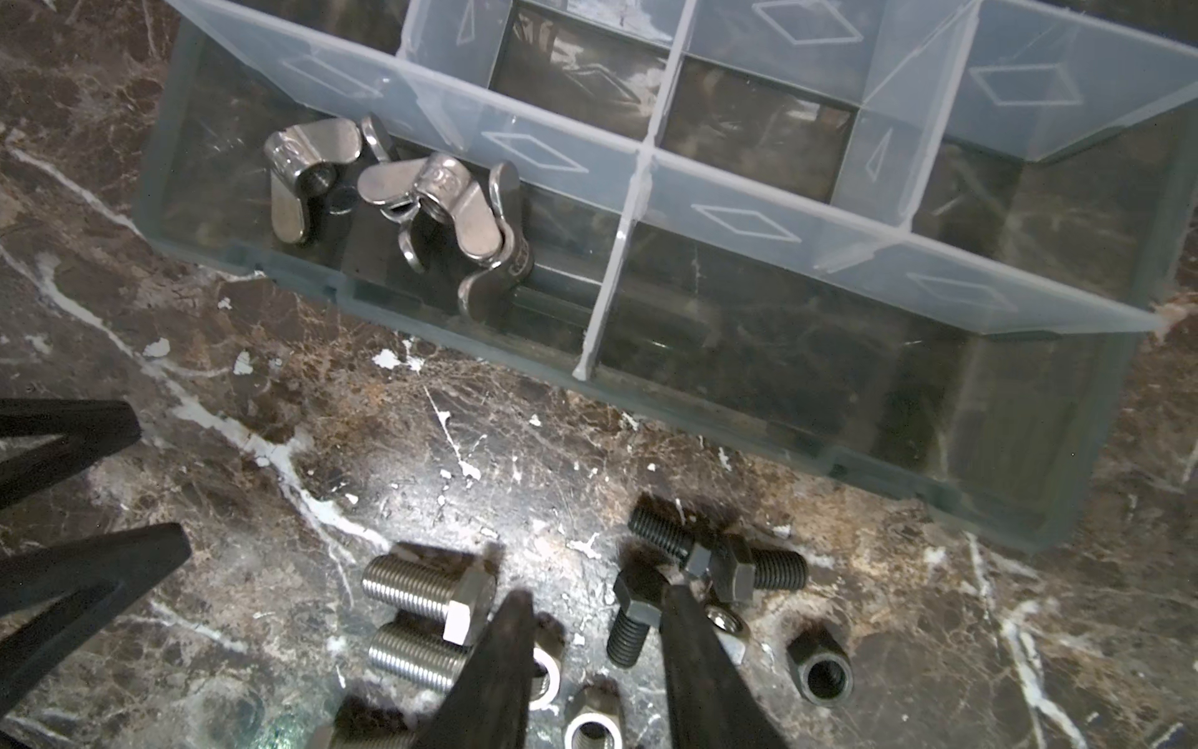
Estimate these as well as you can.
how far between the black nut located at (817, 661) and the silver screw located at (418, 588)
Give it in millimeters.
around 161 mm

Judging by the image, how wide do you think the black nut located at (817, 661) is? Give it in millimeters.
around 22 mm

